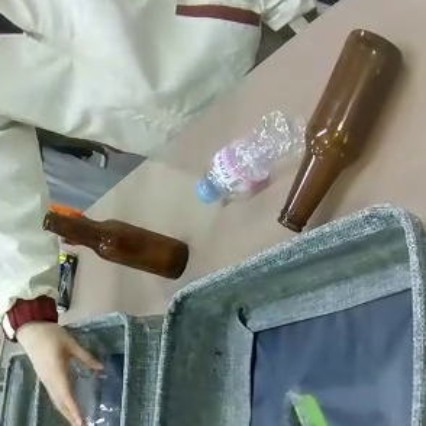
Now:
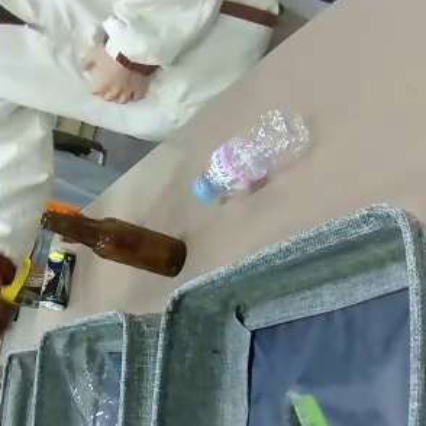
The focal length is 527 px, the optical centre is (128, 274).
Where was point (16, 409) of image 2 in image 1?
[18, 411]
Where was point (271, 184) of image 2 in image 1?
[273, 186]
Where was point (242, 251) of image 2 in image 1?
[244, 253]
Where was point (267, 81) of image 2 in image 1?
[269, 83]
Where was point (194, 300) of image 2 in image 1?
[197, 302]
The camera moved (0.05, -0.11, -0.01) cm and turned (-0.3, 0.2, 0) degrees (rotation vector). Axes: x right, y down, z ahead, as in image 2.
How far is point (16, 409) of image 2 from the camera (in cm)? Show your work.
Match in image 1: (18, 411)
Lens distortion: too large to triangulate
Estimated depth: about 108.3 cm
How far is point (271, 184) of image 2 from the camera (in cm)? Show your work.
Match in image 1: (273, 186)
Lens distortion: too large to triangulate
Estimated depth: about 56.0 cm
